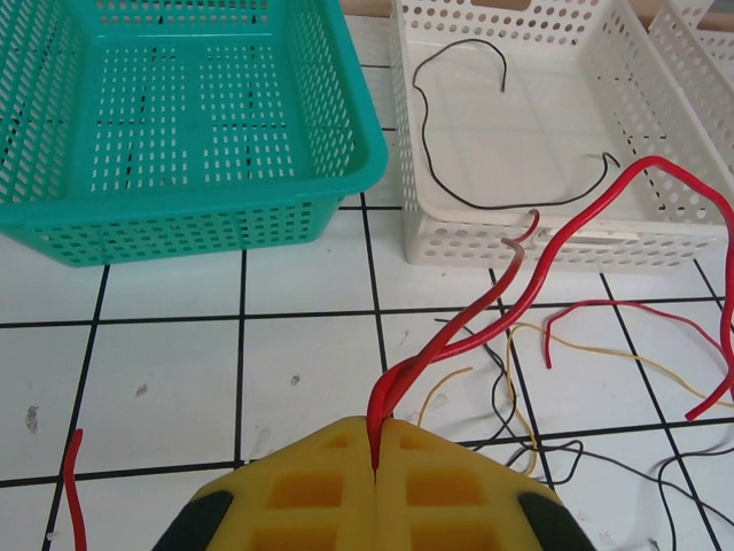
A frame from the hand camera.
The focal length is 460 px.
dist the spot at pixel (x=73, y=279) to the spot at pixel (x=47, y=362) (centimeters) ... 6.2
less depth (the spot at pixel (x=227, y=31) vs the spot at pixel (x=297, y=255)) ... spot at pixel (x=297, y=255)
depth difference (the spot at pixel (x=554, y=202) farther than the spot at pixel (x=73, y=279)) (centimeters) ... 9.3
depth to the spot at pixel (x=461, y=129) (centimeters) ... 45.8
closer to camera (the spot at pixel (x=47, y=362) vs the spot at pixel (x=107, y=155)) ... spot at pixel (x=47, y=362)
